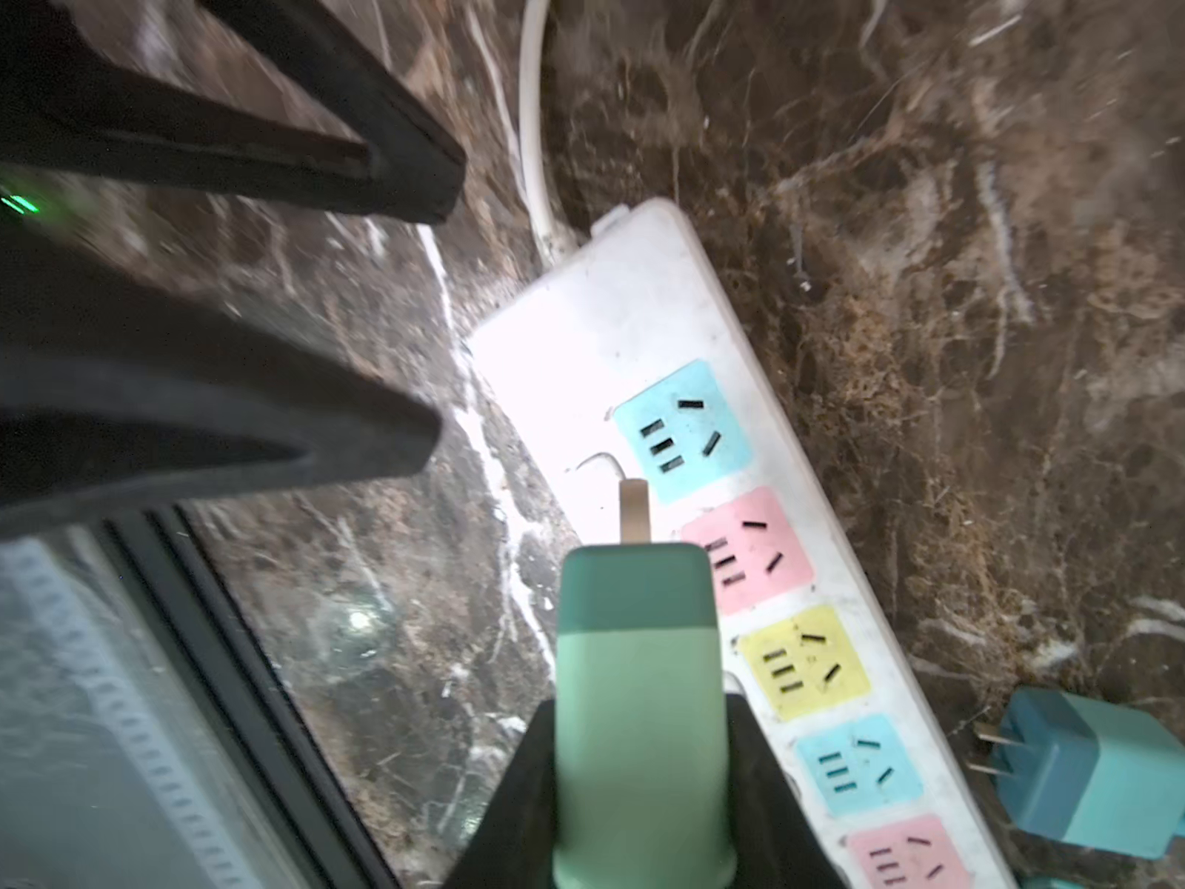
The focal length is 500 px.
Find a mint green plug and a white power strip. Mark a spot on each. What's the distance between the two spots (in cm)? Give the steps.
Mint green plug: pixel (641, 724), depth ≈ 7.4 cm
White power strip: pixel (617, 362), depth ≈ 15.4 cm
Gap in the image plane ≈ 6.2 cm
Depth gap = 15.4 − 7.4 = 8.0 cm
Straight-line distance = √(gap in the image plane² + depth gap²) = √(6.2² + 8.0²) = 10.1 cm
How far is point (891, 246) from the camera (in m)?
0.159
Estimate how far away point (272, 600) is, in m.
0.246
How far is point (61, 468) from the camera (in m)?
0.060
